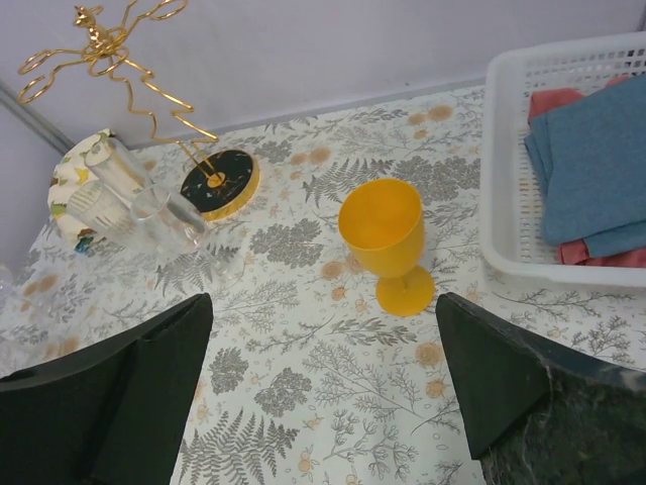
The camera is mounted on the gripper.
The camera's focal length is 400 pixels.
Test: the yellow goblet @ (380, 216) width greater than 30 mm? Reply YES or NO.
YES
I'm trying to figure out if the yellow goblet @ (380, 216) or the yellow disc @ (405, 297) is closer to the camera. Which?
The yellow goblet
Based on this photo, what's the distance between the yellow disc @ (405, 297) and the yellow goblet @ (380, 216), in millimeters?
127 mm
